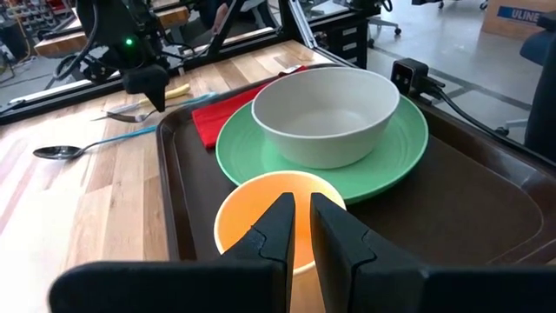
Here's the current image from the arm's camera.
Of the cup located at 260,196 and the surface at 321,280, the one sitting further away is the cup located at 260,196.
Along the camera's viewing axis, the blue-handled spoon located at 53,152 is 463 millimetres out.
Between the surface at 340,252 and the surface at 516,28, the one that comes first in depth is the surface at 340,252.
Measured point to point, the cup located at 260,196 and the blue-handled spoon located at 53,152 are 438 millimetres apart.
In this photo, of the surface at 156,108 and the surface at 391,38, the more distant one is the surface at 391,38.
Measured from the camera, the surface at 99,137 is 519 millimetres away.
Judging by eye, the surface at 79,34 is 1498 millimetres from the camera.
